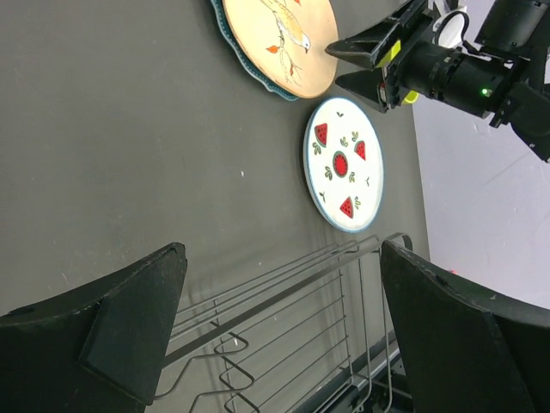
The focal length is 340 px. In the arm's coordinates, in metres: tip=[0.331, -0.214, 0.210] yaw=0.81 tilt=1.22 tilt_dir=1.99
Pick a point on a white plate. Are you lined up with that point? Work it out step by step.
White plate: pixel (345, 181)
Spot straight below the gripper: (119, 257)
Offset right in the image: about 0.322 m
Offset up in the image: about 0.124 m
Image right, in the arm's axes = (cos(yaw), sin(yaw)) = (cos(0.81), sin(0.81)) = (0.689, 0.724)
Image up, in the arm's axes = (-sin(yaw), cos(yaw)) = (-0.724, 0.689)
Move = offset right * image right + offset up * image up = 0.322 * (0.689, 0.724) + 0.124 * (-0.724, 0.689) = (0.132, 0.319) m
Goal = tip + move = (0.331, -0.214) + (0.132, 0.319) = (0.463, 0.105) m
Length of the move = sqrt(0.132^2 + 0.319^2) = 0.345 m
Lined up (within 0.02 m)? 0.345 >= 0.02, so no
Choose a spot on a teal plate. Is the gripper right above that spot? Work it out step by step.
Teal plate: pixel (249, 66)
Spot straight below the gripper: (119, 257)
Offset right in the image: about 0.108 m
Offset up in the image: about 0.211 m
Image right, in the arm's axes = (cos(yaw), sin(yaw)) = (cos(0.81), sin(0.81)) = (0.689, 0.724)
Image up, in the arm's axes = (-sin(yaw), cos(yaw)) = (-0.724, 0.689)
Move = offset right * image right + offset up * image up = 0.108 * (0.689, 0.724) + 0.211 * (-0.724, 0.689) = (-0.078, 0.224) m
Goal = tip + move = (0.331, -0.214) + (-0.078, 0.224) = (0.253, 0.010) m
Length of the move = sqrt((-0.078)^2 + 0.224^2) = 0.237 m
Lined up (within 0.02 m)? 0.237 >= 0.02, so no
